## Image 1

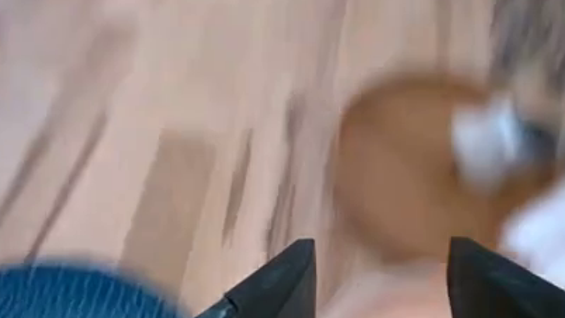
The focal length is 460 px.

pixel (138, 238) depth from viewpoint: 0.320 m
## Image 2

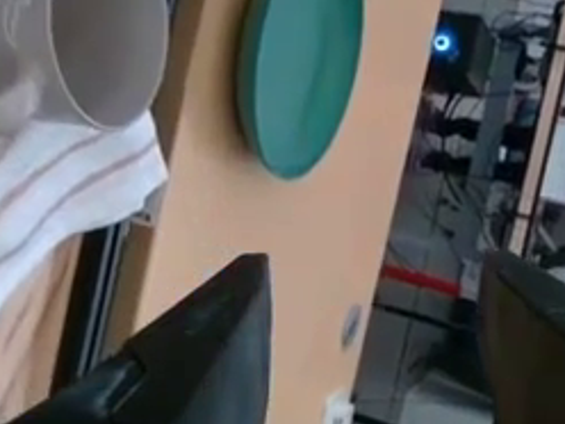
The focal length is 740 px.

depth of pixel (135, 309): 0.617 m
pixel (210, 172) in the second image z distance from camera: 0.667 m
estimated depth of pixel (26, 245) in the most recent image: 0.438 m
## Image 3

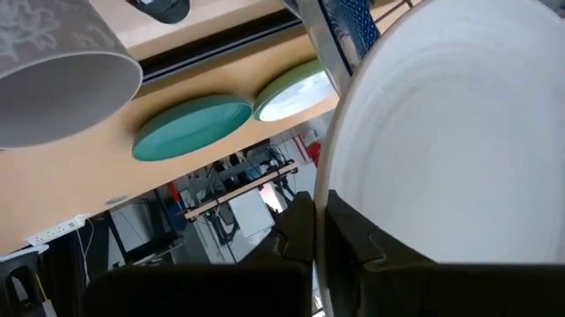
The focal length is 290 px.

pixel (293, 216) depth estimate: 0.080 m
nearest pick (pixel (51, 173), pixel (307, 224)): Pixel (307, 224)
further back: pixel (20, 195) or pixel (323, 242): Pixel (20, 195)
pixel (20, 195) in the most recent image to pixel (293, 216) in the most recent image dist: 0.714 m
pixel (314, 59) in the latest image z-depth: 0.590 m
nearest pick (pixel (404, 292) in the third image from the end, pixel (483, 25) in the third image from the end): Pixel (404, 292) in the third image from the end
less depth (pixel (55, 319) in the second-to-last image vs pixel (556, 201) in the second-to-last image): Pixel (55, 319) in the second-to-last image
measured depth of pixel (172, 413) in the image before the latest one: 0.062 m
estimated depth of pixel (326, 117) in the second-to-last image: 0.827 m
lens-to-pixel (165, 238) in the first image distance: 0.321 m
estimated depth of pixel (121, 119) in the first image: 0.367 m
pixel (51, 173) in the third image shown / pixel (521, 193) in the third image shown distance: 0.676 m
